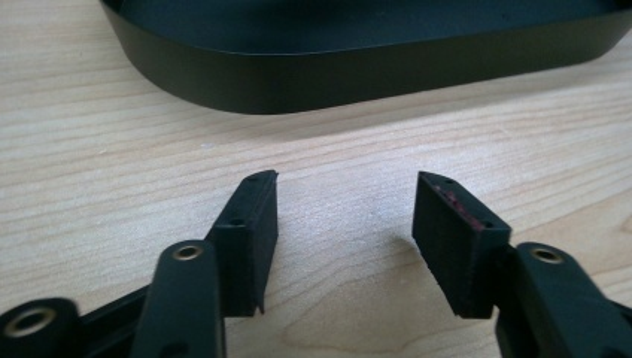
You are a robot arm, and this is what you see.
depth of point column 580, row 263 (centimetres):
11.1
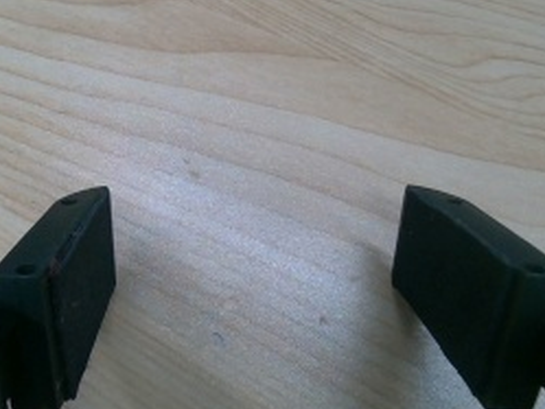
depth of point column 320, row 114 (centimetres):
13.0
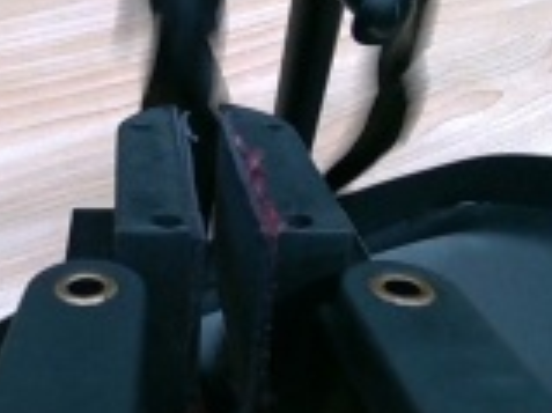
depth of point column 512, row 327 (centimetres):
28.4
